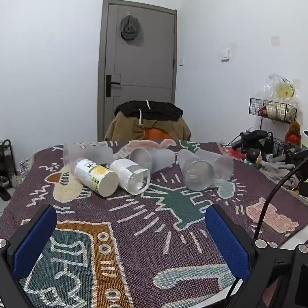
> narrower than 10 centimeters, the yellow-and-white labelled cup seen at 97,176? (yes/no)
Yes.
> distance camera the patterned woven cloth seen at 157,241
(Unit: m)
0.286 meters.
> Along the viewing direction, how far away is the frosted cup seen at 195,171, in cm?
43.5 centimeters.
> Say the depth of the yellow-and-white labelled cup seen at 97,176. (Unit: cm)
39.7 centimeters.
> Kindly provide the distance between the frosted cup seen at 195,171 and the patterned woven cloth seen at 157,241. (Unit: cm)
22.1 centimeters.
